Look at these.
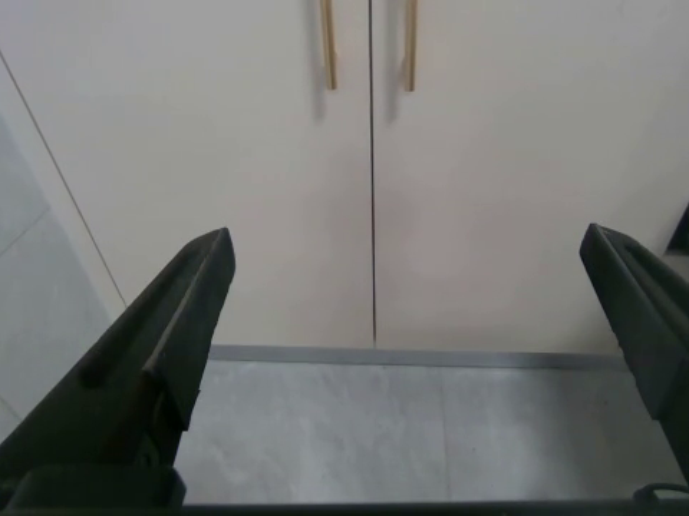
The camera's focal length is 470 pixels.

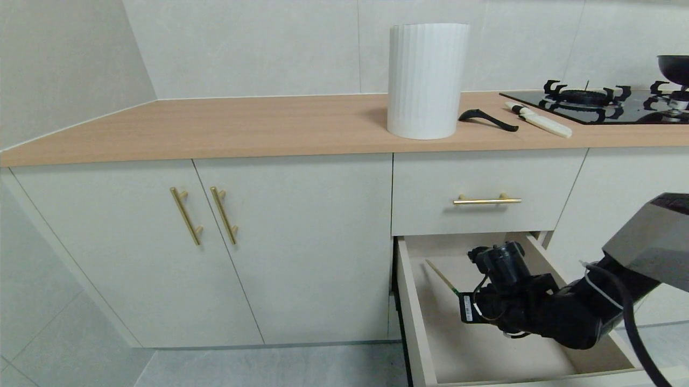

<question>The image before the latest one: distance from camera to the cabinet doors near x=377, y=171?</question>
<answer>about 599mm</answer>
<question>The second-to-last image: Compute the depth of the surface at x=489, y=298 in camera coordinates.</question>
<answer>about 729mm</answer>
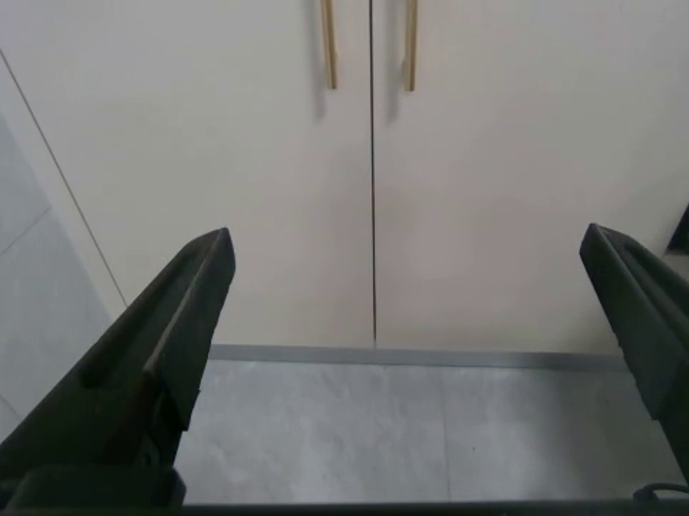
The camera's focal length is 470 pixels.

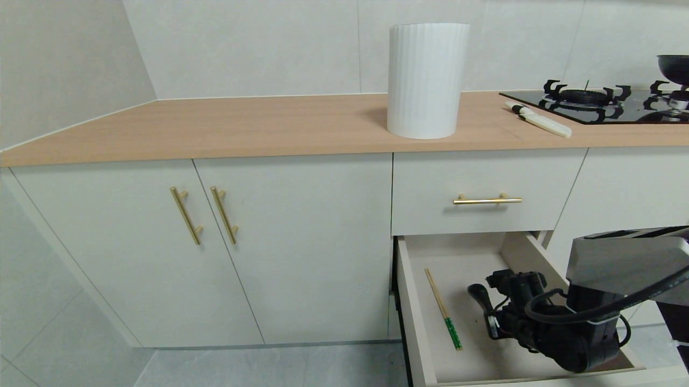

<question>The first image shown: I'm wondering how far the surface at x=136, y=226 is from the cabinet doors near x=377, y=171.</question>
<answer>about 352mm</answer>
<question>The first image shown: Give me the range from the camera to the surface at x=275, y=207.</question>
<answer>about 648mm</answer>
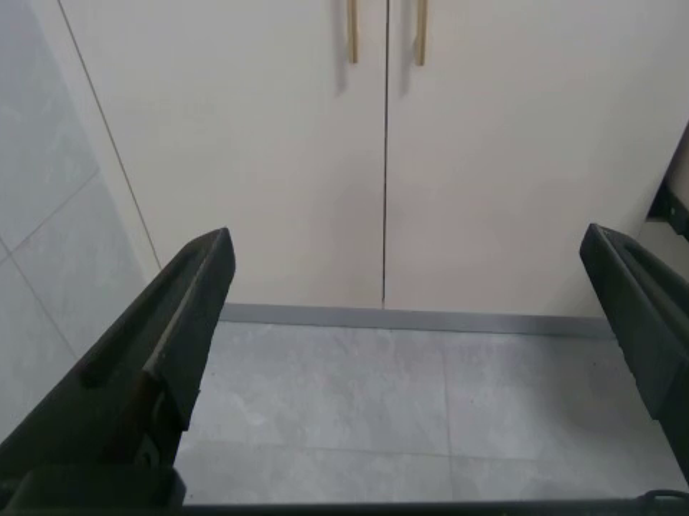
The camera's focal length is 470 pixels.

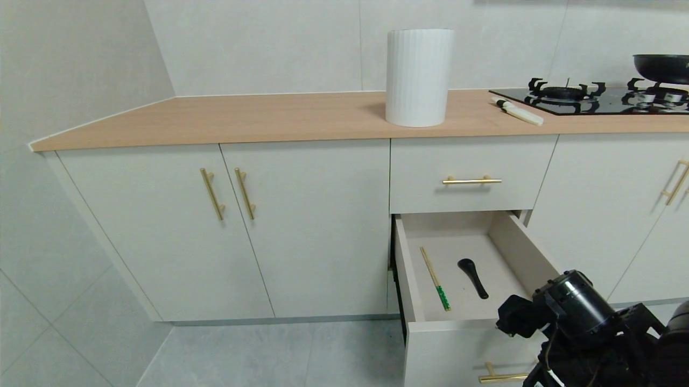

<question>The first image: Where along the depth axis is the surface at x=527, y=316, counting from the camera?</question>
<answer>about 745mm</answer>
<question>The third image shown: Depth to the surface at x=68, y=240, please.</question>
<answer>about 710mm</answer>
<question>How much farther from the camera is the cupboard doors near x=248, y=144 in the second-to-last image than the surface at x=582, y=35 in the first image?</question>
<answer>238mm</answer>
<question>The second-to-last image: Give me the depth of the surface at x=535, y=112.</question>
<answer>about 633mm</answer>
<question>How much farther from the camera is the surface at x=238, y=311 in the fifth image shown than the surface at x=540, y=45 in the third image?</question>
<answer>548mm</answer>
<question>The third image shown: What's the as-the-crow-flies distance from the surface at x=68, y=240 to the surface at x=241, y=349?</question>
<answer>about 371mm</answer>
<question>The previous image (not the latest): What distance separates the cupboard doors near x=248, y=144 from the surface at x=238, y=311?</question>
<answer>about 438mm</answer>
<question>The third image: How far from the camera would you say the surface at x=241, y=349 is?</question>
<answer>about 944mm</answer>
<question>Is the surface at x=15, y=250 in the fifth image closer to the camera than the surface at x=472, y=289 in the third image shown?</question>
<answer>yes</answer>
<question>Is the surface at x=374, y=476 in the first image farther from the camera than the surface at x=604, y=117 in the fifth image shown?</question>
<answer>yes</answer>
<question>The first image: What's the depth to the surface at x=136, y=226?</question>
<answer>about 684mm</answer>
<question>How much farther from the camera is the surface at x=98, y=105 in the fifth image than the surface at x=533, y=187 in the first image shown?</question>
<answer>103mm</answer>
